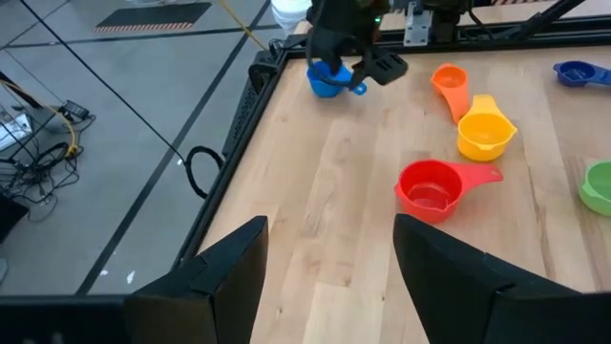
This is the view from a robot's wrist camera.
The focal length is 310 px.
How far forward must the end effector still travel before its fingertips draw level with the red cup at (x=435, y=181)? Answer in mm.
342 millimeters
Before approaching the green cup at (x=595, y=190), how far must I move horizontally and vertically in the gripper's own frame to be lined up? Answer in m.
0.351 meters right; 0.094 meters down
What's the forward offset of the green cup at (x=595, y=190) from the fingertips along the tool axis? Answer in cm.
26.0 centimeters
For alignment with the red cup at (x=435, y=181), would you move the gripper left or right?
right
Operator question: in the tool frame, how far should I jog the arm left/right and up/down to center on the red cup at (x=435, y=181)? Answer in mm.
184 millimeters right; 113 millimeters down
